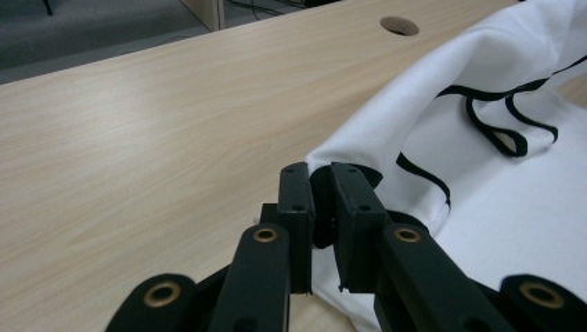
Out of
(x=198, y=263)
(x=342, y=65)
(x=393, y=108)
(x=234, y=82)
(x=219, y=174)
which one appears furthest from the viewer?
(x=342, y=65)

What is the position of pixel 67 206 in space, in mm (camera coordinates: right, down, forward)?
(-137, 24, 180)

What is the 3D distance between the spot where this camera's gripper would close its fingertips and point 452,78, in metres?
0.078

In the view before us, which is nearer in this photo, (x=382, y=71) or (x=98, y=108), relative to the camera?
(x=98, y=108)

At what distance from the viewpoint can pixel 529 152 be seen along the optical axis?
244 millimetres

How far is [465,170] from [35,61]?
5.692 feet

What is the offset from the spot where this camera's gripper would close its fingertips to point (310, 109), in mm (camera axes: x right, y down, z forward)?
(5, -55, 143)

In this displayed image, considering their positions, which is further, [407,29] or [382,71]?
[407,29]

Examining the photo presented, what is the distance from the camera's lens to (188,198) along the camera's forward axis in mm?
192

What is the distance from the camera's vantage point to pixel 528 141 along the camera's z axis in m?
0.246

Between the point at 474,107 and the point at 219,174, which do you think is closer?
the point at 219,174

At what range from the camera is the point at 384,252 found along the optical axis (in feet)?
0.231

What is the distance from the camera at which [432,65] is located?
0.425 feet

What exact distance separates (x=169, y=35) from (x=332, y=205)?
173.3cm

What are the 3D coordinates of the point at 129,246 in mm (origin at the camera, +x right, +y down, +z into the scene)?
(-92, 45, 168)

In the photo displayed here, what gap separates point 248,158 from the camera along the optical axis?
0.711 ft

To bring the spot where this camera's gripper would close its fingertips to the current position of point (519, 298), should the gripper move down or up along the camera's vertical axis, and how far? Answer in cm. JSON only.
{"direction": "down", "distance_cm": 1.7}

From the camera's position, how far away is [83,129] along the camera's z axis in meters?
0.219

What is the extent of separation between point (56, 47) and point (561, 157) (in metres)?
1.834

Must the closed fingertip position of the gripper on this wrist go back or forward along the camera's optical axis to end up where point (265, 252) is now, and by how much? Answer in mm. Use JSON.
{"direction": "back", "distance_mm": 47}

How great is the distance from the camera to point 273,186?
0.669 feet

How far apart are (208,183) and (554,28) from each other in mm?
202

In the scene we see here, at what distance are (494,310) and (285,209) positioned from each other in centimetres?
4.7

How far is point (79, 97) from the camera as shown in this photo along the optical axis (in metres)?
0.240

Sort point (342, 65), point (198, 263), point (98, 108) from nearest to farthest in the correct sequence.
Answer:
point (198, 263) → point (98, 108) → point (342, 65)

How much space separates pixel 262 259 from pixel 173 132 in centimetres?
18.8

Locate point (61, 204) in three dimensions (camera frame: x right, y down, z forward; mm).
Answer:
(-140, 23, 180)
